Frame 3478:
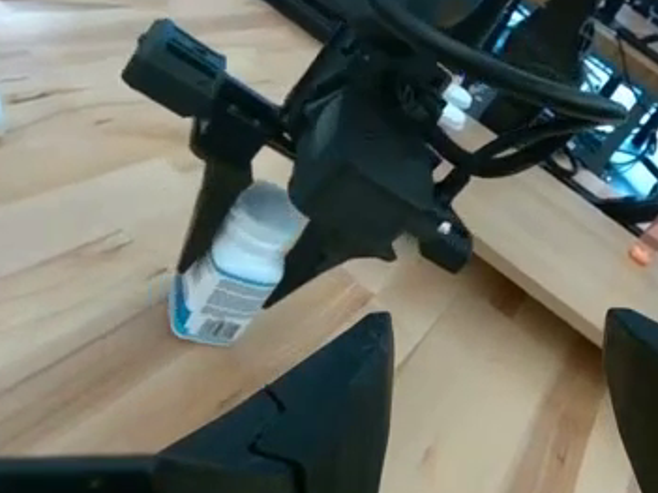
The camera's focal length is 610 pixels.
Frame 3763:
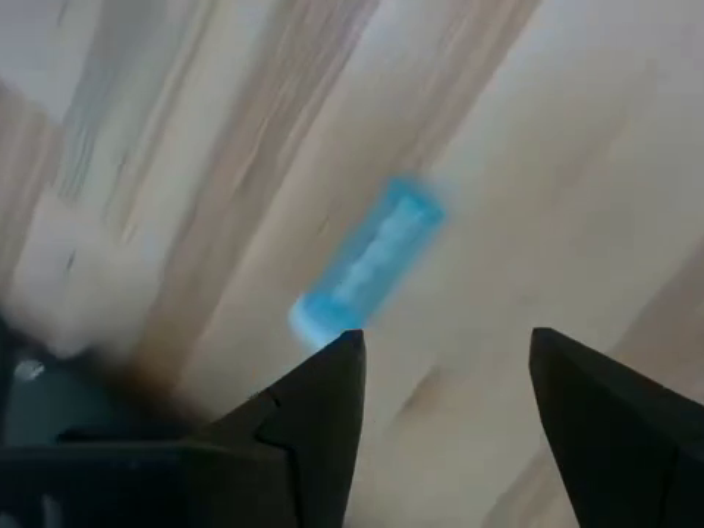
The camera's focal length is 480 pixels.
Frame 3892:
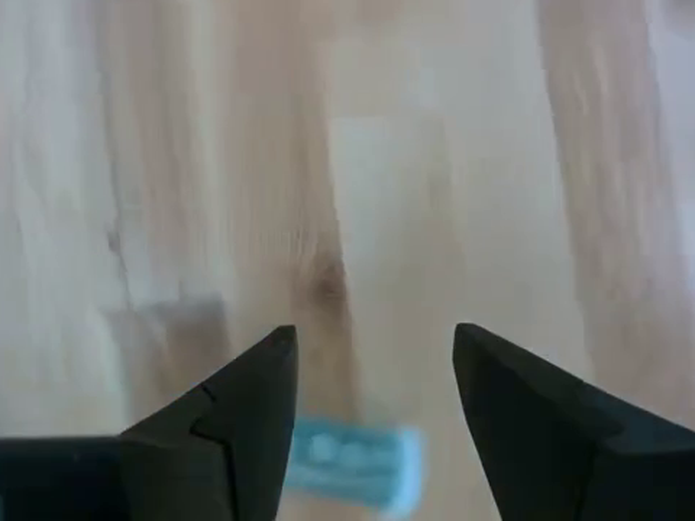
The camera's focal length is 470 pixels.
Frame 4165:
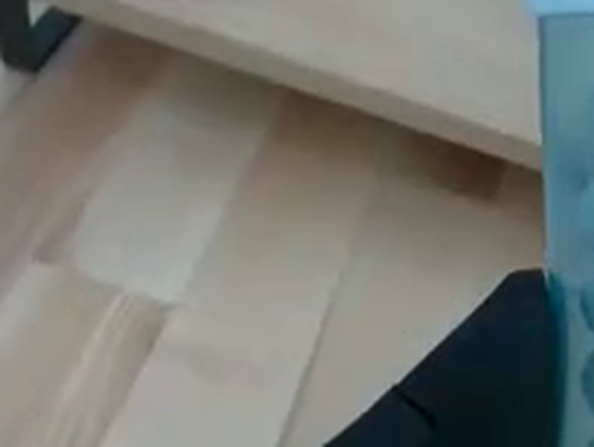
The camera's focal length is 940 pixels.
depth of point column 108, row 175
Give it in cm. It's roughly 33.2 centimetres from the lens.
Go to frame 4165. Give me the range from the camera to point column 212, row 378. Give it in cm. Approximately 29.4 centimetres.
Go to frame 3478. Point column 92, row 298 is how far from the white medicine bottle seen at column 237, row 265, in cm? Best guess: 8.8 centimetres.
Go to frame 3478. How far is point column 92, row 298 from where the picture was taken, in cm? It's 34.0 centimetres away.
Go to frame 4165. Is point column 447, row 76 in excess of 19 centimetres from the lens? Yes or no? yes
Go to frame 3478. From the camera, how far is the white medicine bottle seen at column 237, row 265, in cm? Somewhere near 30.1 centimetres.
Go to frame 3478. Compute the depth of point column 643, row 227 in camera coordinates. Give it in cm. Roughly 57.4 centimetres from the viewpoint.
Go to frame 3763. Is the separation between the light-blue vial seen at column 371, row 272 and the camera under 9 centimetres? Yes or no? no
